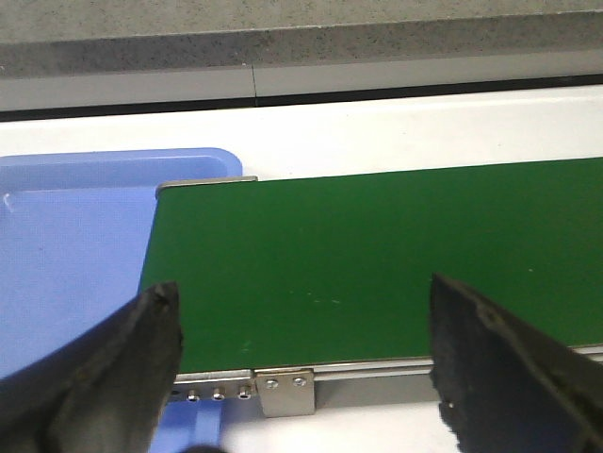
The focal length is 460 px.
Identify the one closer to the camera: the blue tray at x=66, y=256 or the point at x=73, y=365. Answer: point at x=73, y=365
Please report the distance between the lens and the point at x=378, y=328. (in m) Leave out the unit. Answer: 0.27
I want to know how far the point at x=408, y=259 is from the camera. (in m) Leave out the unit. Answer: 0.30
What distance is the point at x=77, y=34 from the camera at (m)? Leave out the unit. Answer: 0.45
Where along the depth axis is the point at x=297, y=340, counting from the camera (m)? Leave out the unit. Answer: 0.27
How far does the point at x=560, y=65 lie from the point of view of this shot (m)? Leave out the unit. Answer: 0.51
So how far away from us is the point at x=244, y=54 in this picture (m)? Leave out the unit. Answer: 0.47
